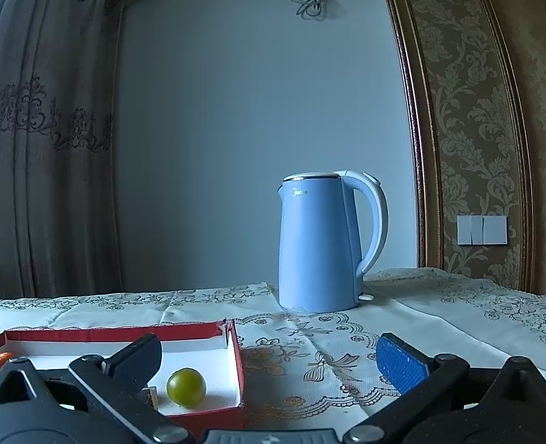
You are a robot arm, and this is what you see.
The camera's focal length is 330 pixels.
<question>Please tell me the depth of the spot at pixel column 168, row 40 as seen from the camera. Write numbers in words.</question>
<answer>one thousand three hundred ten millimetres</answer>
<question>Need depth of the spot at pixel column 489, row 38 from the camera. Write numbers in words.</question>
<answer>eight hundred thirty-three millimetres</answer>
<question>How far apart are the spot at pixel column 57, row 255 and the spot at pixel column 228, row 30 in real space, point to point? Write numbers in words.</question>
<answer>one thousand one hundred sixteen millimetres</answer>
<question>What's the camera's distance to the spot at pixel column 324, row 287? Write numbers in words.</question>
<answer>five hundred twenty-two millimetres</answer>
<question>between the spot at pixel column 228, row 30 and the spot at pixel column 284, row 227 which is further from camera</question>
<answer>the spot at pixel column 228, row 30</answer>
